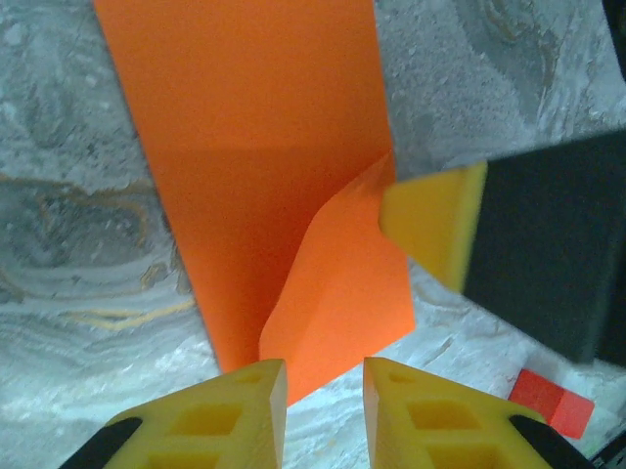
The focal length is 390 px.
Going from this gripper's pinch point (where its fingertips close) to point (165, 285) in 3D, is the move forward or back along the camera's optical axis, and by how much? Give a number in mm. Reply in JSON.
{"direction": "forward", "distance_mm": 36}

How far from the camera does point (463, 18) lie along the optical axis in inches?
6.87

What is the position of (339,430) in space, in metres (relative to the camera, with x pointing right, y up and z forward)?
(0.011, -0.096, 0.186)

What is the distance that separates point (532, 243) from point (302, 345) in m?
0.102

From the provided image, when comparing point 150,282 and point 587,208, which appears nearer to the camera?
point 587,208

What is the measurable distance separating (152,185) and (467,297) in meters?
0.099

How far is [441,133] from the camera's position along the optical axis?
18.2 cm

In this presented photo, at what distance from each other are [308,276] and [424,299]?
0.243ft

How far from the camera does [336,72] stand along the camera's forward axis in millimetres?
146

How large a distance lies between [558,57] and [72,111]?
0.245 metres

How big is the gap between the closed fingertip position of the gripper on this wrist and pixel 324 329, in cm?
7.5

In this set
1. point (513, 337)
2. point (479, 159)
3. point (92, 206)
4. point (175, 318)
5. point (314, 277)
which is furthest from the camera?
point (513, 337)

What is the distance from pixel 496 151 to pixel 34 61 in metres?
0.201

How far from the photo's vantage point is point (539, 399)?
255mm

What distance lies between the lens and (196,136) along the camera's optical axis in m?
0.124

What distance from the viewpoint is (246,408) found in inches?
2.63

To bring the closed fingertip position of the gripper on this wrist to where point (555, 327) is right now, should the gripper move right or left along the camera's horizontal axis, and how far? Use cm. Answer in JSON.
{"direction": "right", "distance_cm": 5.6}

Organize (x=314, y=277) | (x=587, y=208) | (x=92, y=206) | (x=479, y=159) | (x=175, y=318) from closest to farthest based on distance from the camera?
(x=587, y=208) → (x=92, y=206) → (x=175, y=318) → (x=314, y=277) → (x=479, y=159)

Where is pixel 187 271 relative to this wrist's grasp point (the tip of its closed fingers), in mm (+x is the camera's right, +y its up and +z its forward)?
(-46, 23, 39)

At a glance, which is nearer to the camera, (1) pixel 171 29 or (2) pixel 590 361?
(2) pixel 590 361

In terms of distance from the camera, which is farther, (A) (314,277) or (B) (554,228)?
(A) (314,277)

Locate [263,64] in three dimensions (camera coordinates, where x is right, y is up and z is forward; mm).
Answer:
(-19, 58, 131)

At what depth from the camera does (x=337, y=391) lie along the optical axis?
18.0 centimetres

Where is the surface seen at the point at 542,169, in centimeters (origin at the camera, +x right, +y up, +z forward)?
(5.3, 1.6, 9.0)

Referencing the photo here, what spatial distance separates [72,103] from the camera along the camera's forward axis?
10.5 cm

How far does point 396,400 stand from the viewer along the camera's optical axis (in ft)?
0.224

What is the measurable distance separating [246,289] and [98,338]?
2.00 inches
